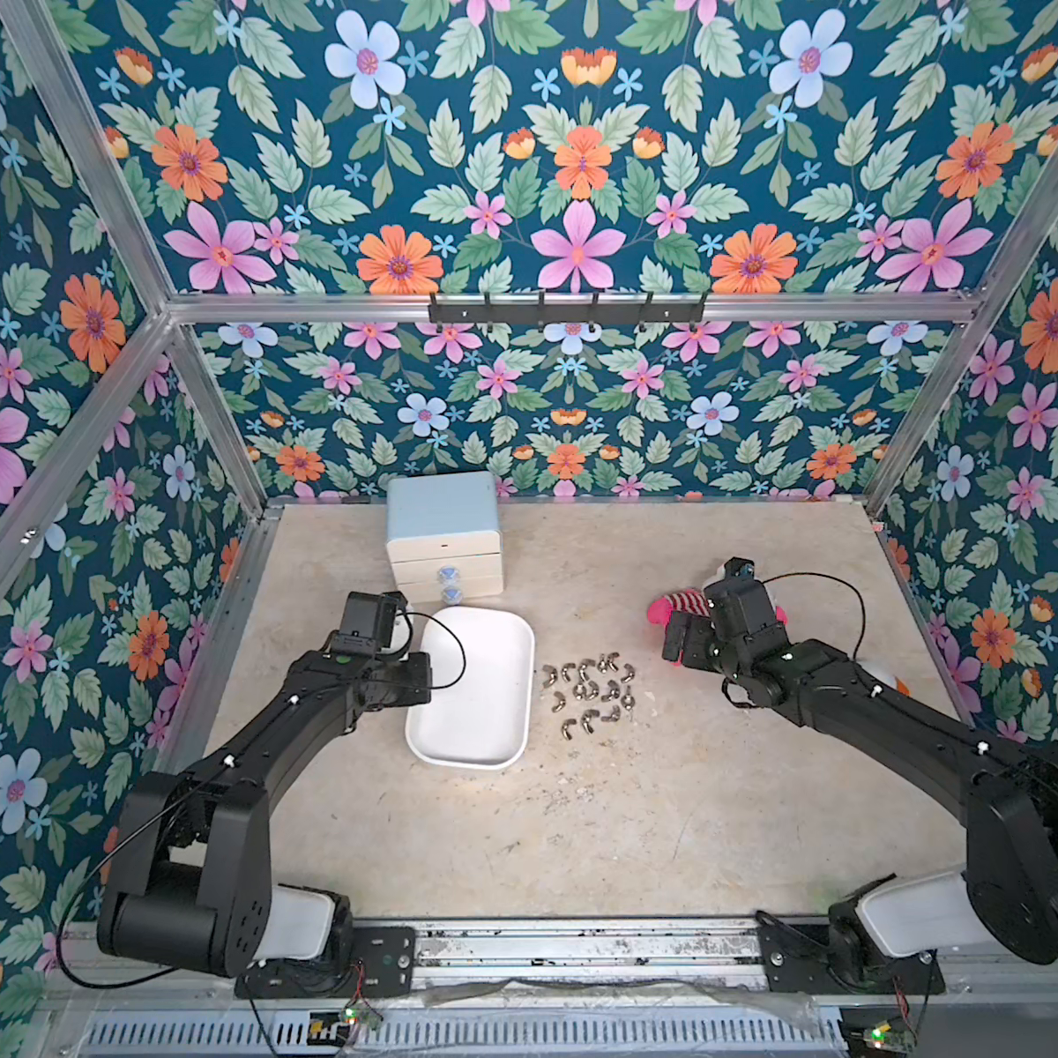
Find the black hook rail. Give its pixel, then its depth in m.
(488, 312), 0.939 m
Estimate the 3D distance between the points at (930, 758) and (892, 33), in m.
0.77
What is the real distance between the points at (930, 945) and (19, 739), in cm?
95.0
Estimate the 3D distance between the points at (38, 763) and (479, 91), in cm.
93.2
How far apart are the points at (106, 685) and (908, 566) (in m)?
1.30
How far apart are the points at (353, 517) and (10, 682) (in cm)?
59.6
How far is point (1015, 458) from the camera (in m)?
0.91
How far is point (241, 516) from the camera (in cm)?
123.2
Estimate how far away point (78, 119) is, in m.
0.76
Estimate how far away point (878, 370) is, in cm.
105.1
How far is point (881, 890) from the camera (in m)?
0.64
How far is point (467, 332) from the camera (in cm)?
100.4
